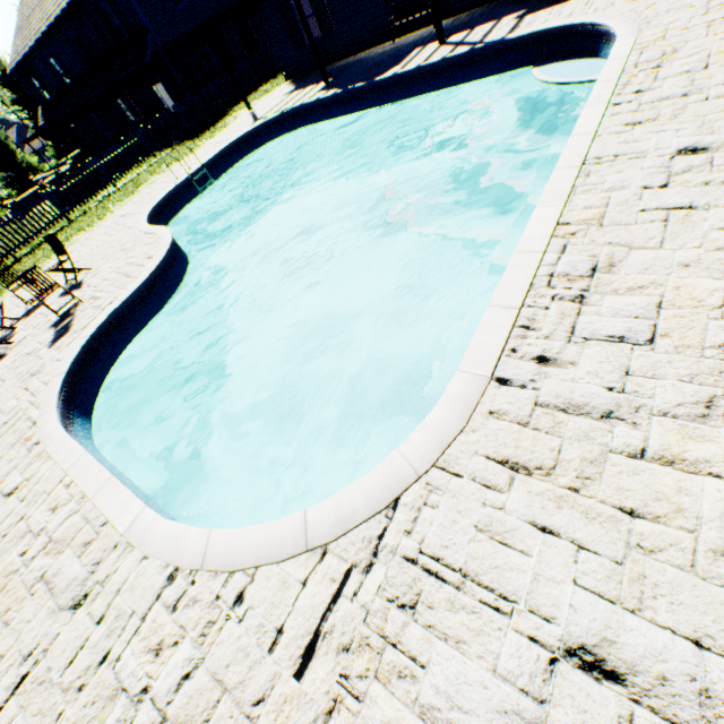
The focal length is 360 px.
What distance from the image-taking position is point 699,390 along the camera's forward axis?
2.45 m

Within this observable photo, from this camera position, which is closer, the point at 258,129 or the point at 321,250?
the point at 321,250

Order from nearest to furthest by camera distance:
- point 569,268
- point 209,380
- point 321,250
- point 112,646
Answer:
1. point 112,646
2. point 569,268
3. point 209,380
4. point 321,250

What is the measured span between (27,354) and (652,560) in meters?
10.3

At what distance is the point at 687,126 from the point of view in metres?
4.28

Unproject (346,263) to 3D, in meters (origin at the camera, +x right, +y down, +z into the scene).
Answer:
(-0.42, -2.75, 10.05)

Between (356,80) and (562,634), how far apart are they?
15.3 metres

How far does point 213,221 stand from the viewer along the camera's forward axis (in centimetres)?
1377

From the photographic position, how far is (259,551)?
9.36 ft

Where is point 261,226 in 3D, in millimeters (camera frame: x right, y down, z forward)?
(-3891, -5254, 14070)

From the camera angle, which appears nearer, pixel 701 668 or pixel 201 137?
pixel 701 668

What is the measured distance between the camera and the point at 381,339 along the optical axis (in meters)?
7.60

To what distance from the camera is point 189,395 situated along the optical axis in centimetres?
888

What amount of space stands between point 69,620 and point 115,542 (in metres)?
0.64

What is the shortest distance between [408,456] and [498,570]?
966 millimetres

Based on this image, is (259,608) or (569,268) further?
(569,268)

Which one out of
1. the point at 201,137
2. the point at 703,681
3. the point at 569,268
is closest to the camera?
the point at 703,681

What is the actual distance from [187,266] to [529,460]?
360 inches

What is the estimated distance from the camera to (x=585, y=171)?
175 inches

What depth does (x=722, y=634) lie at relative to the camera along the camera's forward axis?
1.75 metres

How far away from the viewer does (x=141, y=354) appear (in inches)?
309

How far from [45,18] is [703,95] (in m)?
36.3

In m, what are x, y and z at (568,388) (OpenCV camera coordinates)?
(1.60, 0.21, 2.80)
